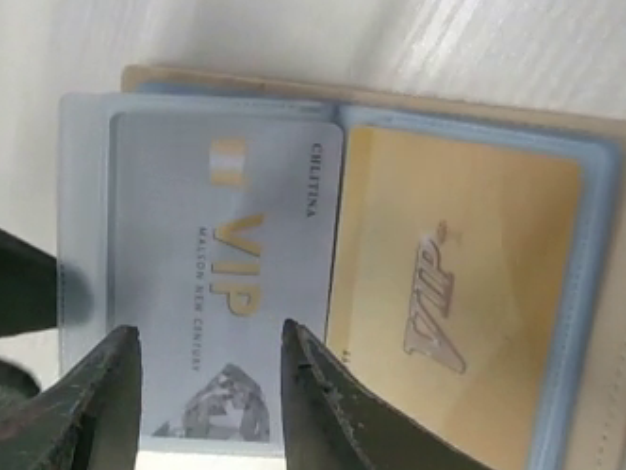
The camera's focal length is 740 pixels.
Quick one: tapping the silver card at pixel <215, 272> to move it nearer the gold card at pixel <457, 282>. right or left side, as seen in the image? left
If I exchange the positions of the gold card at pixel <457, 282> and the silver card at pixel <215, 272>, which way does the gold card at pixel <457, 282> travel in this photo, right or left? left
